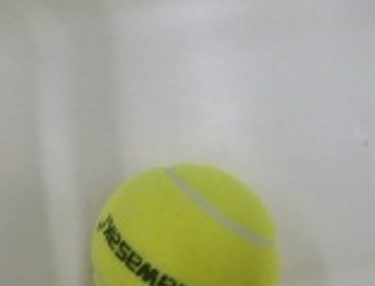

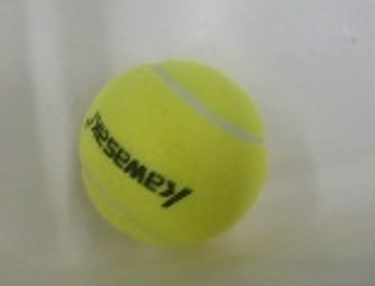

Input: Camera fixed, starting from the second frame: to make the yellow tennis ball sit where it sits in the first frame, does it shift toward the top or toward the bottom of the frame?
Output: Toward the bottom.
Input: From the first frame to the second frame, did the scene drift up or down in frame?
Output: Up.
